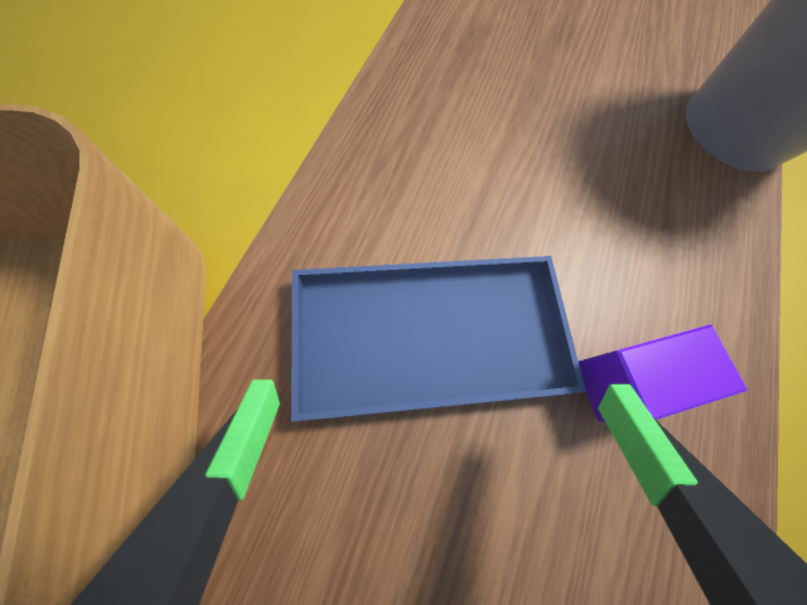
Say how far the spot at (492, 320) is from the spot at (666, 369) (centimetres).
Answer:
6.2 cm.
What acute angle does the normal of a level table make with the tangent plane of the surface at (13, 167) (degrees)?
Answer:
0 deg.
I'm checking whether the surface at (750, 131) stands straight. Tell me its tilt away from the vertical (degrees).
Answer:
7 deg.
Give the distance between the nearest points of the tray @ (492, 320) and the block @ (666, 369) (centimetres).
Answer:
0.4 cm.
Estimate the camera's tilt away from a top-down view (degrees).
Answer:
19 deg.
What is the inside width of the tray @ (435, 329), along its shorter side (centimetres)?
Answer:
5.3 cm.
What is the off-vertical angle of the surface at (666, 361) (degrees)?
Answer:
90 deg.
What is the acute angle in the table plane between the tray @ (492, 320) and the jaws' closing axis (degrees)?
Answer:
6 deg.
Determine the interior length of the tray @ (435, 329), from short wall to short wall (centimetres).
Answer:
10.5 cm.
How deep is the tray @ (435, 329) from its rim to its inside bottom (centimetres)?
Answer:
0.8 cm.
